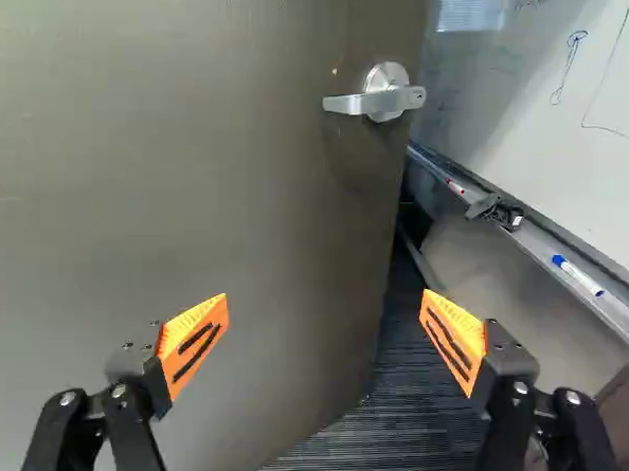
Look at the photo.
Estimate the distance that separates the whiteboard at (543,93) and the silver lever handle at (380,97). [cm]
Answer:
57.2 cm
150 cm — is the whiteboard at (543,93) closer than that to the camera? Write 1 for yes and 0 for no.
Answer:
1
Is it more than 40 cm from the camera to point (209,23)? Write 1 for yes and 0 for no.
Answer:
0
